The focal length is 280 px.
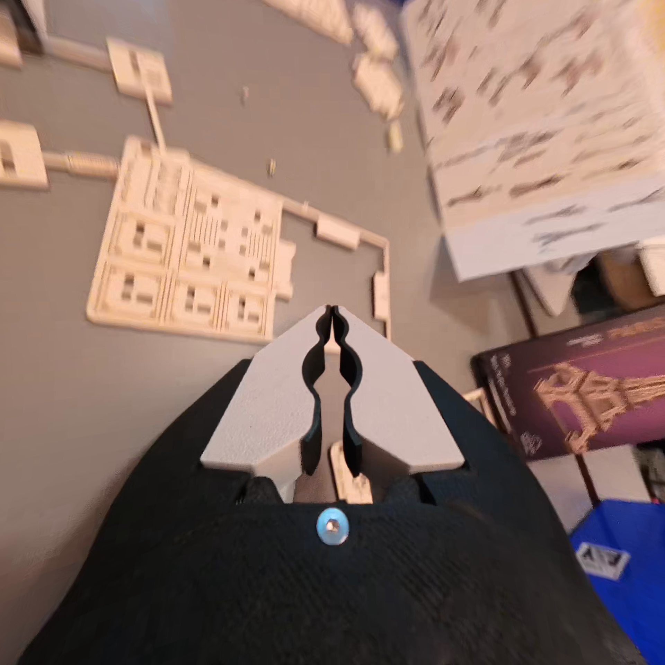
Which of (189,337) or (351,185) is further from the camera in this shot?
(351,185)

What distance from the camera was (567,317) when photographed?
15.77 inches

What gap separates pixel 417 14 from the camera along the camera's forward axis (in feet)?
0.987

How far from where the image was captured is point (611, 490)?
1.090ft

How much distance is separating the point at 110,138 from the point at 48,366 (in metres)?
0.112

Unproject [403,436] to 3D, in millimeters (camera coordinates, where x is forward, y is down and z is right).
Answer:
(70, 26, 18)

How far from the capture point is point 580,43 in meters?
0.247

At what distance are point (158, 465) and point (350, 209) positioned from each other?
0.204 metres

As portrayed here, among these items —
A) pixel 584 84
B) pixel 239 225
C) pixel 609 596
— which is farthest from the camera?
pixel 584 84

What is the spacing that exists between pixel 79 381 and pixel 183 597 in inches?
4.11

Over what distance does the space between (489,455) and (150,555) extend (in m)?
0.070

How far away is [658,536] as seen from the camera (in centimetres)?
23.1

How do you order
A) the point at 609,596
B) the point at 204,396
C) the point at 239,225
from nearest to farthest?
the point at 204,396 < the point at 239,225 < the point at 609,596

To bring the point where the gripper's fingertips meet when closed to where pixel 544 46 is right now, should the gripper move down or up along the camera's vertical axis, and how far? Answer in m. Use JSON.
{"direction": "up", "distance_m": 0.250}

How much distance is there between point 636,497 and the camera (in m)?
0.366

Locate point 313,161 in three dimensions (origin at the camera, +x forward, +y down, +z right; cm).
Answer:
(20.5, -12.6, -1.4)

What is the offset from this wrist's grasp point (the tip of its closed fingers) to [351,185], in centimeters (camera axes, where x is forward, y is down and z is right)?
(6.9, -10.3, 1.5)

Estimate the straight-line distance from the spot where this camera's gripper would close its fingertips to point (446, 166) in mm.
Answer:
233

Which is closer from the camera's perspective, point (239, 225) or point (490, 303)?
point (239, 225)

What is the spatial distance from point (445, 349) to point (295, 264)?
0.473 feet

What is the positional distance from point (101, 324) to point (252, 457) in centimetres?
10.0

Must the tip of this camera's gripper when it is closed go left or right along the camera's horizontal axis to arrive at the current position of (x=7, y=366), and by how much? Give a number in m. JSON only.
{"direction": "left", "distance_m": 0.117}

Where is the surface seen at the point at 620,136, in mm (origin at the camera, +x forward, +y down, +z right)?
(230, -162, 237)

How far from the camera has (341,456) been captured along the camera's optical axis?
0.157m

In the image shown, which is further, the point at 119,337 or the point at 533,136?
the point at 533,136

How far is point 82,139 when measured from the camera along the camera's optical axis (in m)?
0.130

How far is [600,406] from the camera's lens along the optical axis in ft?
0.708
